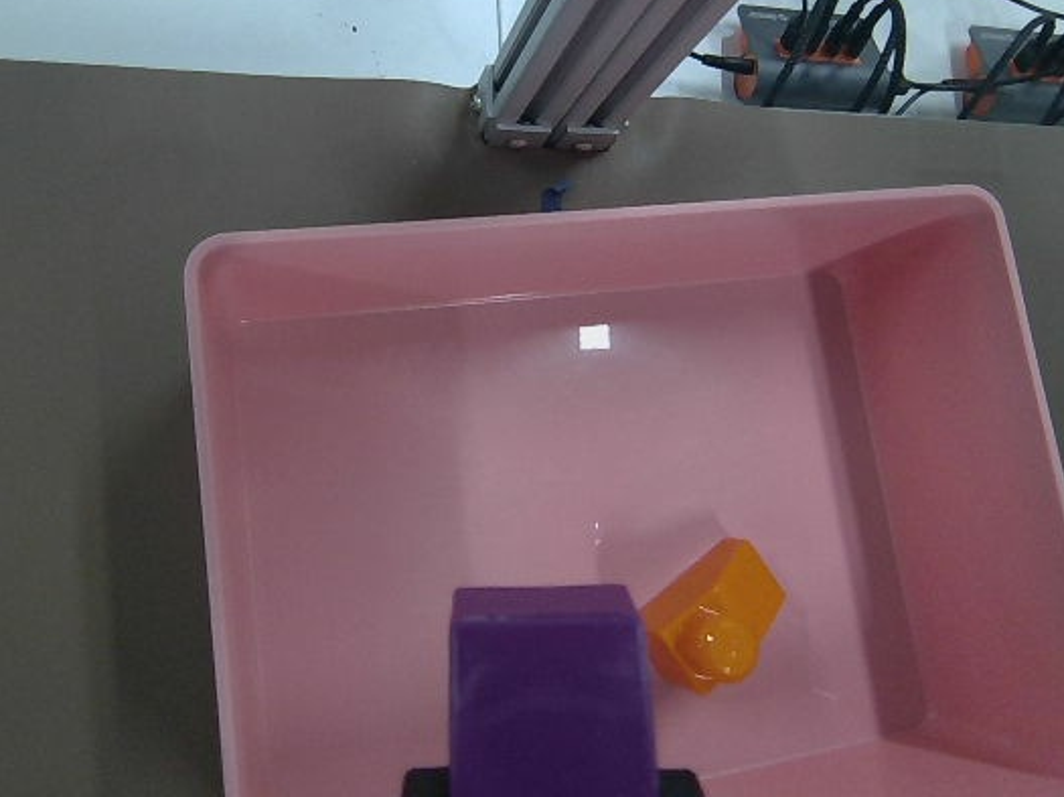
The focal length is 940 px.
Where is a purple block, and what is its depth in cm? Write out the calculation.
Pixel: (550, 690)
Endpoints: (450, 691), (647, 691)
Size in pixels = 647 - 450 = 197 px
Physical size ≈ 3.0 cm
Depth = focal length * physical size / size in pixels = 940 * 3.0 / 197 = 14.3 cm
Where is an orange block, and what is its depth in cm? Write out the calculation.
Pixel: (708, 623)
Endpoints: (659, 670), (771, 577)
Size in pixels = sqrt((771 - 659)^2 + (670 - 577)^2) = 146 px
Physical size ≈ 6.5 cm
Depth = focal length * physical size / size in pixels = 940 * 6.5 / 146 = 41.8 cm
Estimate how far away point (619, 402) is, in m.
0.440
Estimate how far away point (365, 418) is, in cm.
41.1
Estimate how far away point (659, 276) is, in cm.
44.2
